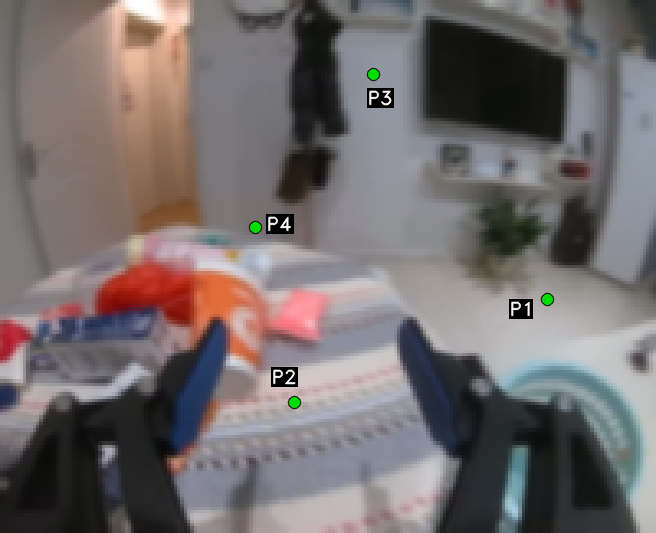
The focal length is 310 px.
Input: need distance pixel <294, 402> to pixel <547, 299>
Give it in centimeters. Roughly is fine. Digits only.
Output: 192
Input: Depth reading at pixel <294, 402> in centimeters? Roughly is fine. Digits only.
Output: 24
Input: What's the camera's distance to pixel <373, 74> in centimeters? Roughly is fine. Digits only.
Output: 148
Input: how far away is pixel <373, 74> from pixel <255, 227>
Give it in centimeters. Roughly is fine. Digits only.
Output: 119
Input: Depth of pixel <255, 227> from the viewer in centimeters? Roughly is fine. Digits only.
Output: 193
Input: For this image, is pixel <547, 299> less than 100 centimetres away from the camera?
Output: no
